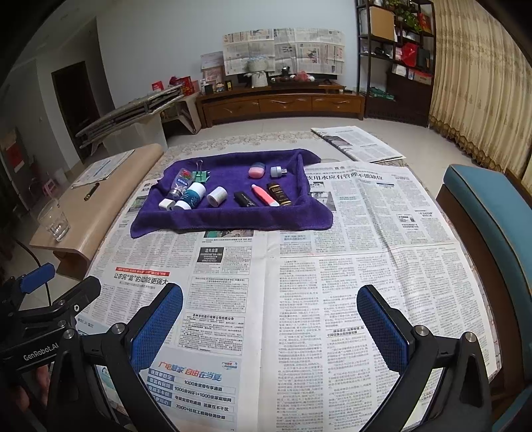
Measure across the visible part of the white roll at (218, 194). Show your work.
True span ≈ 4.2 cm
Edge pixels: (209, 203), (225, 189)
Span in the image = √((225 - 209)² + (203 - 189)²) = 21 px
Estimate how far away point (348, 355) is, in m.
0.196
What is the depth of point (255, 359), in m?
0.206
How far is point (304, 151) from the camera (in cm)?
44.6
